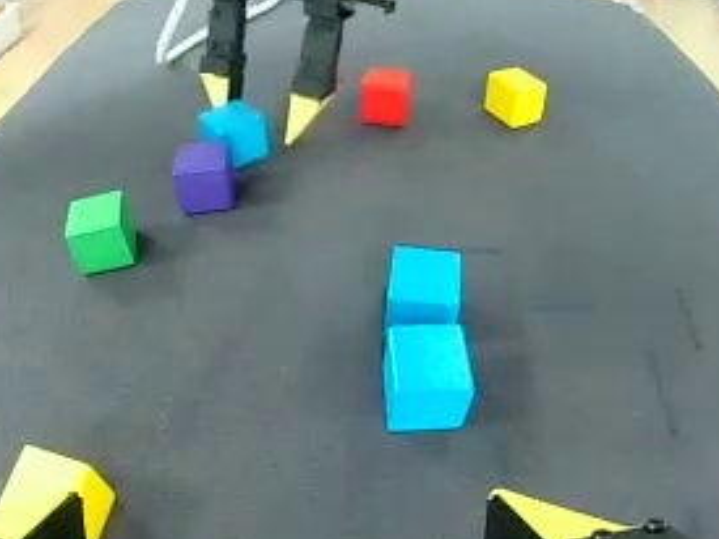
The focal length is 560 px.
the small light blue cube at pixel (424,370), width
1: 3.2 cm 2: 1.6 cm
1
What is the distance between the camera and the purple cube at pixel (202,179)?
1: 29.1 cm 2: 61.0 cm
1
So how far away from us is the small light blue cube at pixel (424,370) in this picture?
1: 34.3 cm 2: 11.1 cm 3: 19.6 cm 4: 6.3 cm
3
What's the range from the camera to the green cube at pixel (98,221)?
1: 51.3 cm 2: 26.5 cm
2
